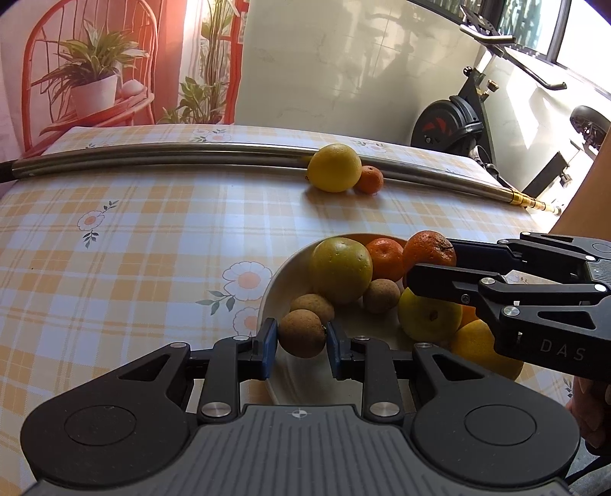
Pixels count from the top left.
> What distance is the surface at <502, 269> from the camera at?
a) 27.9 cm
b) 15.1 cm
b
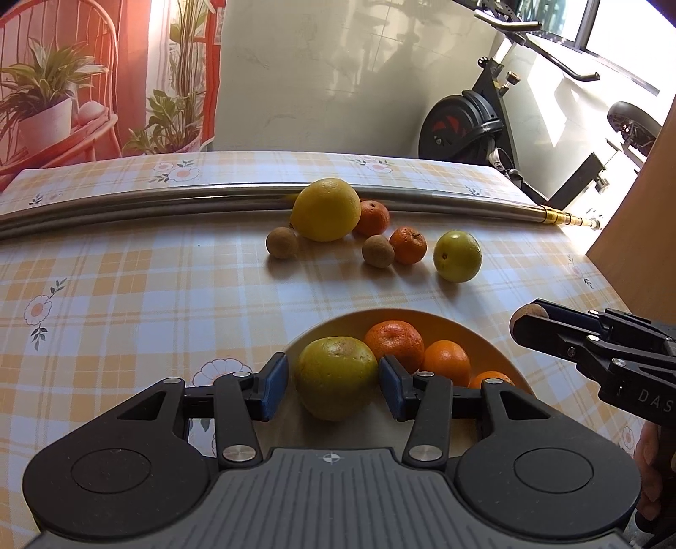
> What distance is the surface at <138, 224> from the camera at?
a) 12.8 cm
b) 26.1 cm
b
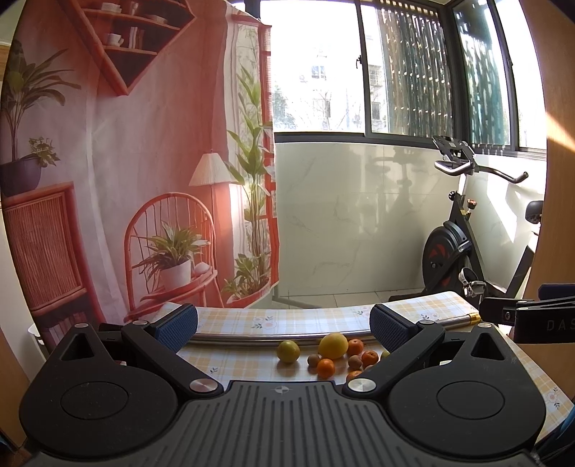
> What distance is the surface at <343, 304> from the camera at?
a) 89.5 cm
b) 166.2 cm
b
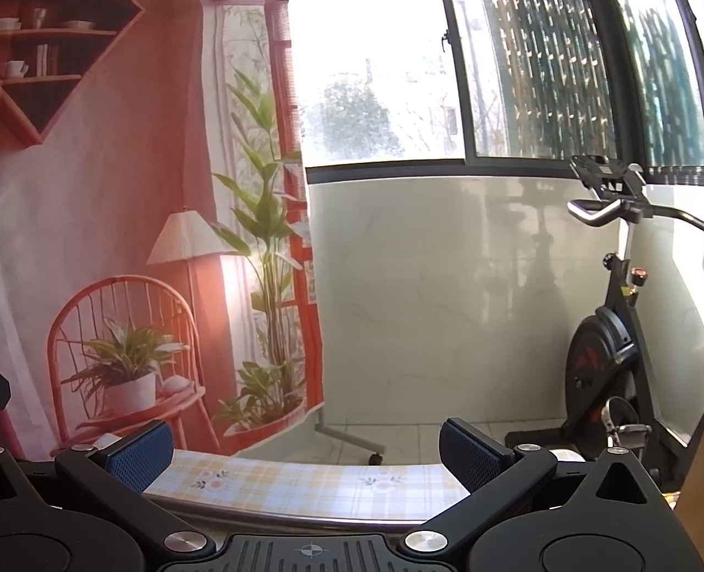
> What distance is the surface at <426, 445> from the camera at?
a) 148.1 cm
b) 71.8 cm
a
